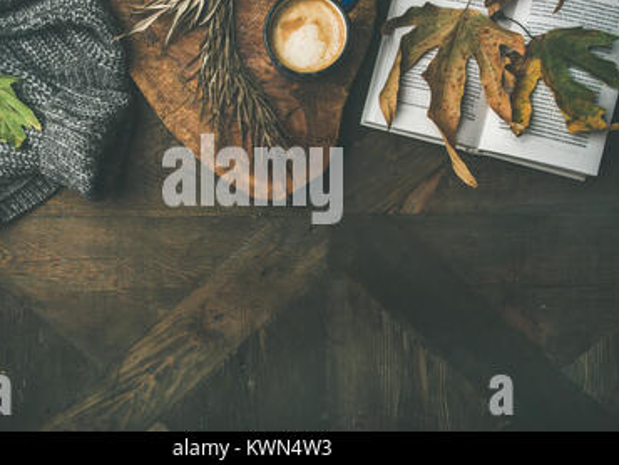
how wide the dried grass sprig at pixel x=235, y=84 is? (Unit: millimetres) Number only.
49
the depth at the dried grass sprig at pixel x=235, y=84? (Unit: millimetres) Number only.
611
